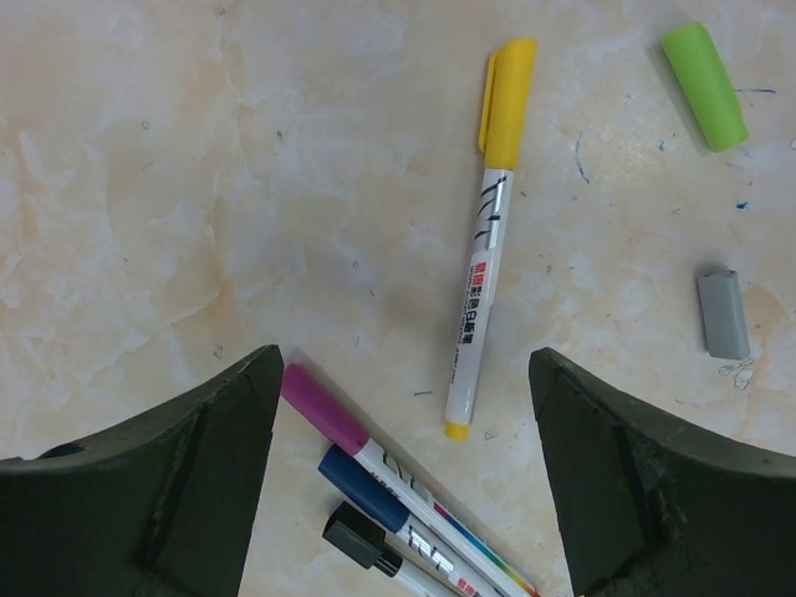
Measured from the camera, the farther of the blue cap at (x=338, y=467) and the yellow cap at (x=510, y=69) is the blue cap.
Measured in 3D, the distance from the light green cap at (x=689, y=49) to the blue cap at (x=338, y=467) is 18.8 centimetres.
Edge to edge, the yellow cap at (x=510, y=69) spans 1.4 centimetres.
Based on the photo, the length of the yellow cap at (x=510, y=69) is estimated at 4.0 centimetres.
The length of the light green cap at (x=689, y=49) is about 4.2 centimetres.
